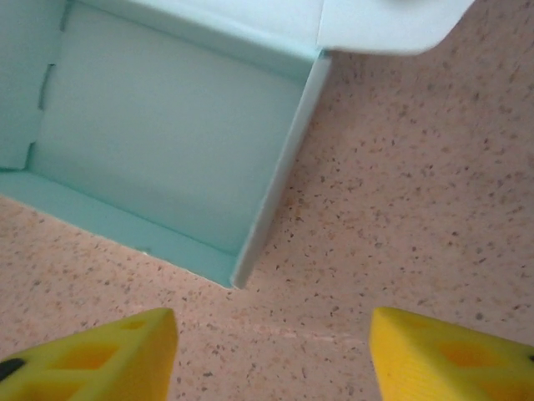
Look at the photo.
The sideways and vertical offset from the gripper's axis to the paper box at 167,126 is 5.7 centimeters to the left and 3.2 centimeters up.
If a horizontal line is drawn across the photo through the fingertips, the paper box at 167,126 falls above it.
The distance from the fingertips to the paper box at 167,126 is 12.7 centimeters.
